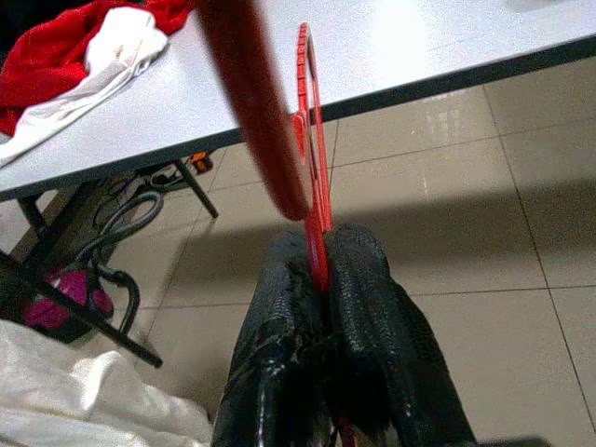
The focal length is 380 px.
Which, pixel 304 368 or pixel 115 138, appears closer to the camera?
pixel 304 368

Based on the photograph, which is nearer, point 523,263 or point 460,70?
point 460,70

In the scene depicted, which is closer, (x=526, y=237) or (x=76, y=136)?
(x=76, y=136)

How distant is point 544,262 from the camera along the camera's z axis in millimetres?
888

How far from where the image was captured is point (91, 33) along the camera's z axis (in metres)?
0.572

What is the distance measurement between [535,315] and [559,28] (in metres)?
0.744

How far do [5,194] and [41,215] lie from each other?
0.319 metres

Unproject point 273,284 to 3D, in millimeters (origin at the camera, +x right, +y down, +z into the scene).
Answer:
(-5, 12, 69)

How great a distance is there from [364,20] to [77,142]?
374mm

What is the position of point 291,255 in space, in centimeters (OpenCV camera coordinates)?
(-0.1, 0.7, 7.6)

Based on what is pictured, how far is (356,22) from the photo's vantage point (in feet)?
1.213

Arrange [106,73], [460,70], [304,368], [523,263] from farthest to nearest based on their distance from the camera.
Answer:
1. [523,263]
2. [106,73]
3. [460,70]
4. [304,368]

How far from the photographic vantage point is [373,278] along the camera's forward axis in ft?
0.226

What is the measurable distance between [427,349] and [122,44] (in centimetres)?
62.0

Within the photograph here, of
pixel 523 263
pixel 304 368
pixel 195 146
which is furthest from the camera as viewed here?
pixel 523 263

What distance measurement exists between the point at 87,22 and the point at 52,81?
0.113 m

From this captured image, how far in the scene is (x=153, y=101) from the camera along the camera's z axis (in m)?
0.470

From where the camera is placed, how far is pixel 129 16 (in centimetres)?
55.5

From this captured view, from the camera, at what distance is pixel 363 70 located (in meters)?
0.304

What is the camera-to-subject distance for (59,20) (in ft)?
1.884

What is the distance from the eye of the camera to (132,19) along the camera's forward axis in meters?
0.553

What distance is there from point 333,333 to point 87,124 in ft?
1.791

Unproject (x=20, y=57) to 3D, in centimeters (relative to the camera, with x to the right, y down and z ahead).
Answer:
(-40.7, -23.9, 54.7)
